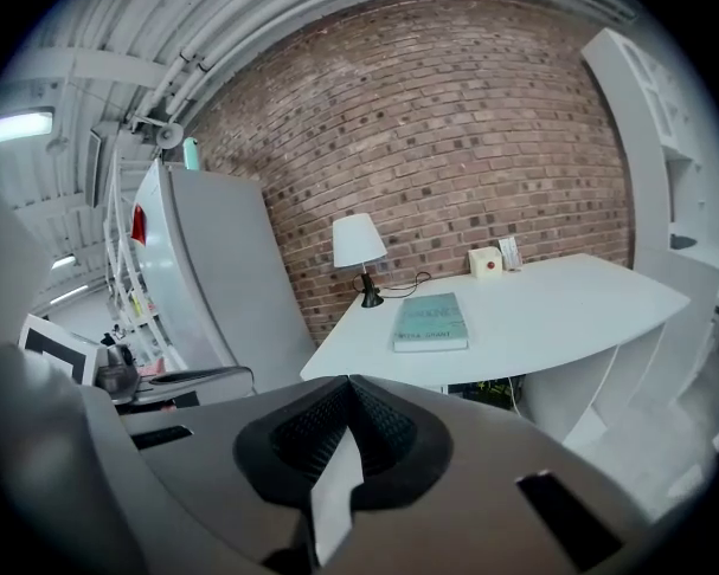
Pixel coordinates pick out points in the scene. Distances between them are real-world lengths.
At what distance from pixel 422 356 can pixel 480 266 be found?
488 millimetres

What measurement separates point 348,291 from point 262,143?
95.7 centimetres

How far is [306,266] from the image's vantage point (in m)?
0.932

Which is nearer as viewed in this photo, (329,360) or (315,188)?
(329,360)

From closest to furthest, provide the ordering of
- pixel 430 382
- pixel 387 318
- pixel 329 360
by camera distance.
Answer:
pixel 430 382 < pixel 329 360 < pixel 387 318

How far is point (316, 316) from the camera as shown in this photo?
102.5cm

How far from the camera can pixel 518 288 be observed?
478 mm

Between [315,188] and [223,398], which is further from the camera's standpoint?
[315,188]

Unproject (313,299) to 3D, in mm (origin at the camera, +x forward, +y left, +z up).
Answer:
(993, 263, -71)

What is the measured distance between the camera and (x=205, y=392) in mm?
101

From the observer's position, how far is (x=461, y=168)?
598mm

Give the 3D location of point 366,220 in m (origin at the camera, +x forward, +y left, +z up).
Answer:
(0.586, -0.025, 0.229)

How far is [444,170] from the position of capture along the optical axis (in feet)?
2.032

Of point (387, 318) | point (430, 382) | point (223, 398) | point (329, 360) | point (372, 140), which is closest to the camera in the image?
point (223, 398)

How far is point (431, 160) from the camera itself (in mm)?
617

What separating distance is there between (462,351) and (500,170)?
0.758m

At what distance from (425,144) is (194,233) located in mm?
932

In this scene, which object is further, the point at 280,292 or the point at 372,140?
the point at 280,292

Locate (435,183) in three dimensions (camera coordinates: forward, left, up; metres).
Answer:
(0.649, -0.317, 0.430)

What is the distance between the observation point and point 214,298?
501 millimetres

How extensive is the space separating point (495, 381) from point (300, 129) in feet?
5.516

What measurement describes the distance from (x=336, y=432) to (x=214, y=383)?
0.352 feet

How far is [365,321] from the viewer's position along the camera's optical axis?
58.8 cm
